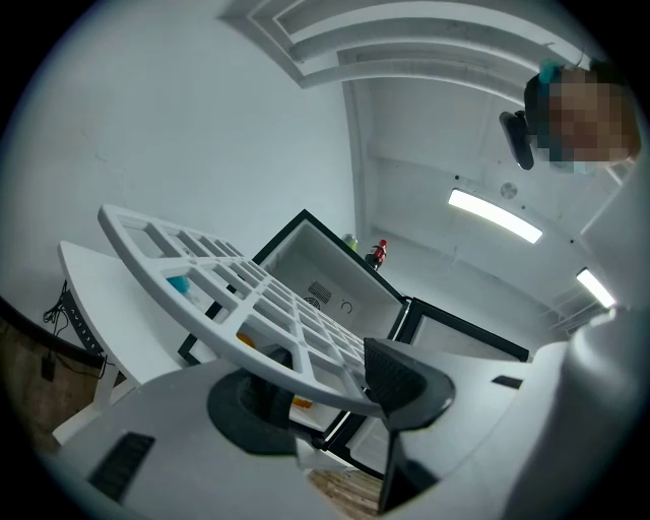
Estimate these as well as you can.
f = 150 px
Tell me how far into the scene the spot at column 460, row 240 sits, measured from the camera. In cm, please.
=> 201.5 centimeters
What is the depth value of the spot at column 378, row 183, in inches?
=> 88.7 inches
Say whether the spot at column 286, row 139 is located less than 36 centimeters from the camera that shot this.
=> nope
